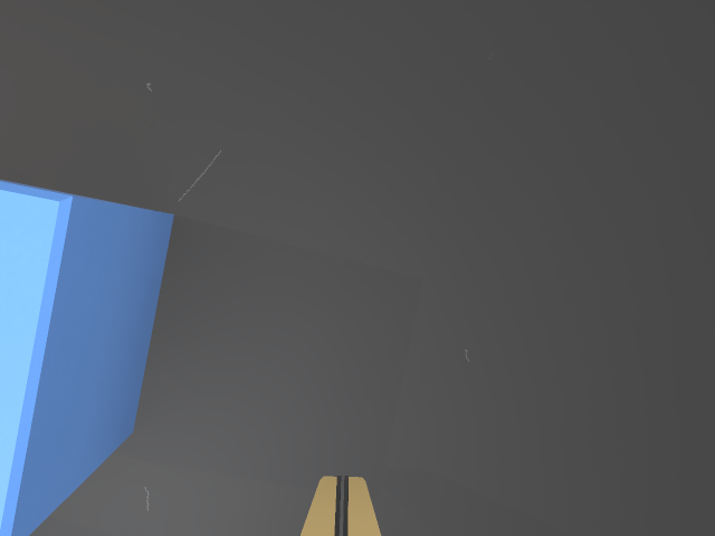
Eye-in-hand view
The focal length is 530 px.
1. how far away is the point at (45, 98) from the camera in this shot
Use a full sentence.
From where the picture was taken, the point at (45, 98) is about 13.5 cm away.
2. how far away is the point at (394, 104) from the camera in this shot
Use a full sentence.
From where the picture was taken, the point at (394, 104) is about 14.0 cm away.
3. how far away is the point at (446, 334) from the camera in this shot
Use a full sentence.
From where the picture was taken, the point at (446, 334) is about 14.4 cm away.
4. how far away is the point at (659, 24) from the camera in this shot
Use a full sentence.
From where the picture was taken, the point at (659, 24) is about 14.4 cm away.
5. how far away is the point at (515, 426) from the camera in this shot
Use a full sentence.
From where the picture was taken, the point at (515, 426) is about 14.6 cm away.
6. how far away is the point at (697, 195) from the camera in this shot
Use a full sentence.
From where the picture was taken, the point at (697, 195) is about 14.7 cm away.
